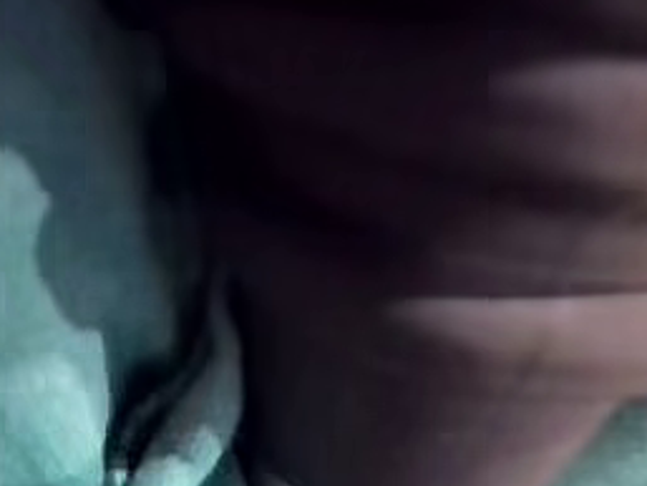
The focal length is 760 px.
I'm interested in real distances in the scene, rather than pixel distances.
[request] How far off is the point at [512, 101] from the point at [336, 167]?
[reply] 2.0 centimetres
[request] What's the depth to the point at [373, 318]?
A. 7.2 centimetres
B. 11.1 centimetres
[reply] A
[request] What's the camera's distance to the point at [512, 101]?
A. 2.6 centimetres
B. 8.1 centimetres
C. 14.6 centimetres
D. 4.6 centimetres
[reply] B
[request] Where along the depth axis is the point at [439, 275], counting from the camera?
A. 7.4 centimetres
B. 25.5 centimetres
C. 13.8 centimetres
[reply] A
[request] Taking depth into account, what's the distance between the point at [393, 356] and the point at [373, 318]?
[reply] 0.5 centimetres
